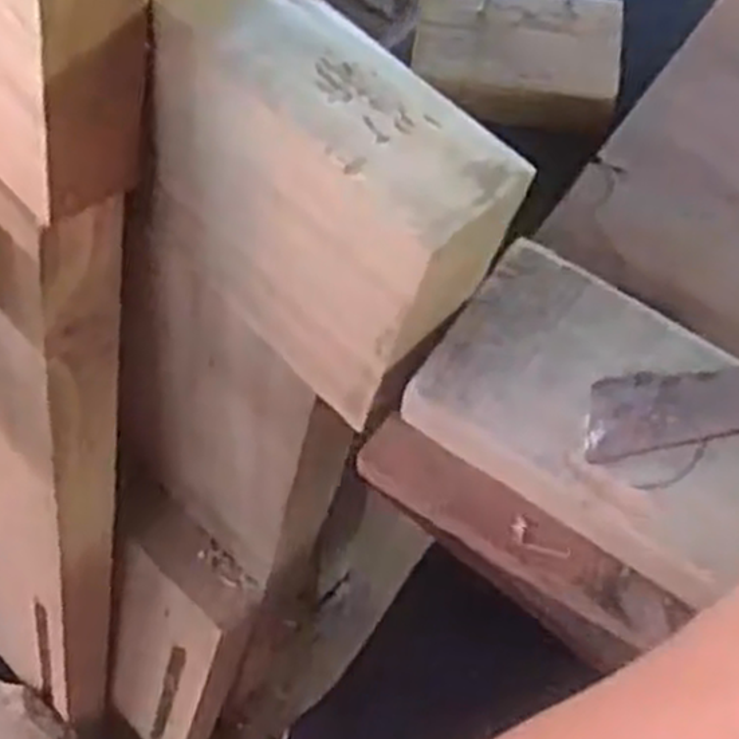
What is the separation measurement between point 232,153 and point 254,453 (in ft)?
0.55

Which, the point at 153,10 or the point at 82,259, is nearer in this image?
the point at 153,10

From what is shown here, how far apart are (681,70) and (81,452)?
268mm

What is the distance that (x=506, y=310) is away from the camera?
30.9 cm

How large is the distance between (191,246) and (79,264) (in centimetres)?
3.7

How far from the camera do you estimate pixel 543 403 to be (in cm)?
30.1

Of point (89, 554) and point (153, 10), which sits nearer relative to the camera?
point (153, 10)

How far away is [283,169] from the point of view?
27.2 centimetres

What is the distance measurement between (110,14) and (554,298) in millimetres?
145

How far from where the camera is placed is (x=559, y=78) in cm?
37.2

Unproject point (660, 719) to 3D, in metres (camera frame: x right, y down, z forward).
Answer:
(0.056, 0.068, 0.213)

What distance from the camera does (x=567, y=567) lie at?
0.31 meters

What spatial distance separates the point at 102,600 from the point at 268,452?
0.23 meters

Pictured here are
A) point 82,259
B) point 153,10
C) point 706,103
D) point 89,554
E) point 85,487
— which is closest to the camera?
point 153,10

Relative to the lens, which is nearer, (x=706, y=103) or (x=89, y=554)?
(x=706, y=103)

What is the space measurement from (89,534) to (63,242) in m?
0.22

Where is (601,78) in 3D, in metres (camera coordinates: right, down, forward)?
(0.078, -0.099, 0.370)

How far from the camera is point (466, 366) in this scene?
30.3cm

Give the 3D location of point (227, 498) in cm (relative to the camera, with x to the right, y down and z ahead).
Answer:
(-6.7, 6.0, 49.0)

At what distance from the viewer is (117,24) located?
0.27 meters

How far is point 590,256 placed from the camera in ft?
1.13

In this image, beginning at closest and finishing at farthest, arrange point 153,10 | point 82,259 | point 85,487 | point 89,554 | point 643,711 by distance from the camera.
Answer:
point 643,711 < point 153,10 < point 82,259 < point 85,487 < point 89,554

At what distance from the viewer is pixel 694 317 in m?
0.34
